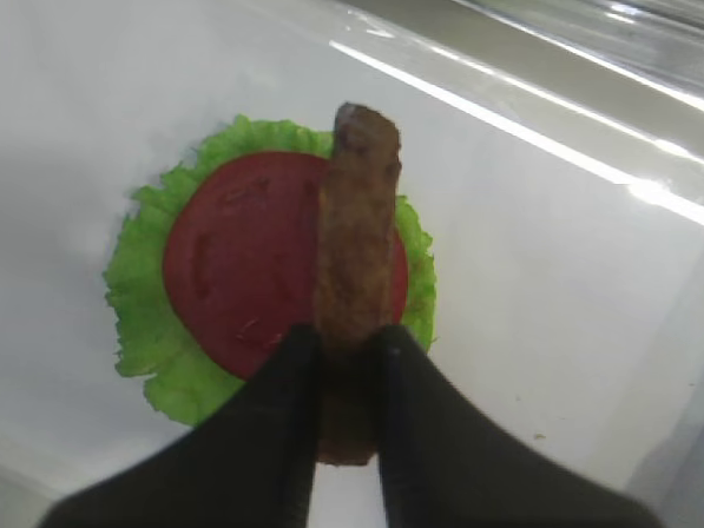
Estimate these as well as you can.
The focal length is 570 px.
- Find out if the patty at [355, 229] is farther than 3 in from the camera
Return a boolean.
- true
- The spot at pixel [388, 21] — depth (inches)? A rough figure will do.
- Looks like 9 in.
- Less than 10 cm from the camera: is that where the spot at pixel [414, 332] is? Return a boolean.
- false
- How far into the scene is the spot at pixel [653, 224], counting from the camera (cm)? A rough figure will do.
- 22 cm from the camera.
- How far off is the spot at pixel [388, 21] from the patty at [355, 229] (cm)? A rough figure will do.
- roughly 14 cm
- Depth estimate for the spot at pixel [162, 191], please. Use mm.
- Approximately 208 mm.
